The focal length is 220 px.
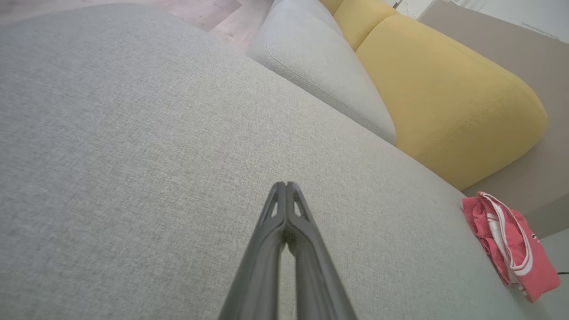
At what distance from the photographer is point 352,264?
0.213 metres

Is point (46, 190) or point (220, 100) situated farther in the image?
point (220, 100)

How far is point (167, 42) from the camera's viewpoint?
11.32 inches

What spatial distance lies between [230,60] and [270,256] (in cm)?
35.6

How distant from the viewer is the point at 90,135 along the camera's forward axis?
6.19 inches

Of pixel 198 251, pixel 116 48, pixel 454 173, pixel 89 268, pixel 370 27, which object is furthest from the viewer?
pixel 370 27

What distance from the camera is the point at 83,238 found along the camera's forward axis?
4.90 inches

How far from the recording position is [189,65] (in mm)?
273

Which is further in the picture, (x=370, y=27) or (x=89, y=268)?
(x=370, y=27)

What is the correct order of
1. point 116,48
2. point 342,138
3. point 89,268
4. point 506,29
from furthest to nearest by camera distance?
point 506,29
point 342,138
point 116,48
point 89,268

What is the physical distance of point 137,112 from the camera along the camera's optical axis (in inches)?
7.46

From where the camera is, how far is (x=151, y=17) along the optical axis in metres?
0.319

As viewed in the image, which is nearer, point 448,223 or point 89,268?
point 89,268

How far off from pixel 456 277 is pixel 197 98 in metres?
0.411

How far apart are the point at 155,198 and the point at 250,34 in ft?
5.789

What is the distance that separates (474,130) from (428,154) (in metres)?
0.140

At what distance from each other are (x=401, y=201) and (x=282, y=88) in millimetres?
266

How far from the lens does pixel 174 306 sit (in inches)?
5.15

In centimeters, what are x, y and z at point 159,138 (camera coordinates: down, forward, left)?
(-2.6, 18.5, 10.7)

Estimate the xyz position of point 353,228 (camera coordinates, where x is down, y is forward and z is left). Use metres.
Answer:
(0.066, 0.241, -0.077)

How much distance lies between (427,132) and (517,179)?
34.4 cm

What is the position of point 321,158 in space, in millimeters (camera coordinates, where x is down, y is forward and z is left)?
(-15, 289, -49)

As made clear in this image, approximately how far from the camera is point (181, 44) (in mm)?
301
